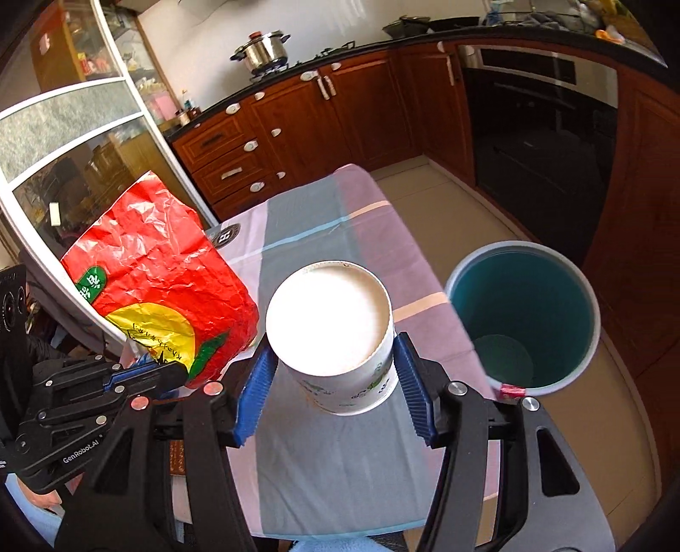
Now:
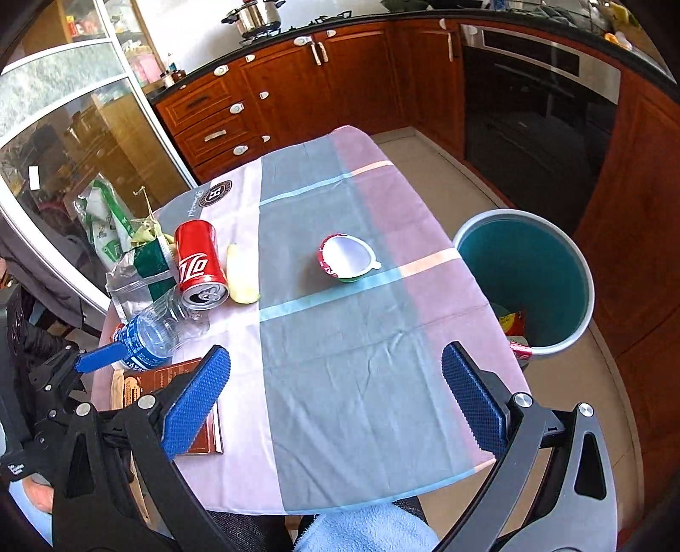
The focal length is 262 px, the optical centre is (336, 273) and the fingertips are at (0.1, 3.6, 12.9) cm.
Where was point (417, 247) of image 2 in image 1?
[405, 293]
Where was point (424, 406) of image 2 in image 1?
[395, 451]
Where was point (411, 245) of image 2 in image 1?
[399, 290]
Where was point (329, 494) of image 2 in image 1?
[303, 523]
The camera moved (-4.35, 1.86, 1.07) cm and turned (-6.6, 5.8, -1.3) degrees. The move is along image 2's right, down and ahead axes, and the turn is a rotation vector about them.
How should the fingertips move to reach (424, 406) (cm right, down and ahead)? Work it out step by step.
Match in image 1: (395, 451)
Lens distortion: large, but it mostly cancels out here
Corrected for the turn = (395, 451) rotated by (6.6, -5.8, 1.3) degrees = (361, 408)
Disparity in x = 361 − 424 = -63 px
Pixels from centre = 361 − 336 = 25 px
Depth = (focal length × move right − pixels from centre × move ahead) ÷ disparity = (262 × (-4.35) − 25 × 1.07) ÷ (-63) = (-1139.7 − 26.75) ÷ (-63) = -1166.45 ÷ (-63) = 18.5 cm
Right of the camera ≈ 7.2 cm
Down from the camera ≈ 10.8 cm
From the fingertips = (right, down, depth) − fingertips = (7.2, 10.8, 18.5) − (0.1, 3.6, 12.9) = (7.1, 7.2, 5.6) cm
If I closed now, would that point be between the fingertips? no
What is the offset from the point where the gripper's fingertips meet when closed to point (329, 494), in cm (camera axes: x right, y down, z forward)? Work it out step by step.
Match in image 1: (303, 523)
Lens distortion: too large to triangulate
Depth ≈ 15.3 cm
Right of the camera ≈ -0.6 cm
Down from the camera ≈ 17.6 cm
From the fingertips = (right, down, depth) − fingertips = (-0.6, 17.6, 15.3) − (0.1, 3.6, 12.9) = (-0.7, 14.0, 2.4) cm
If I closed now, would that point be between the fingertips? no
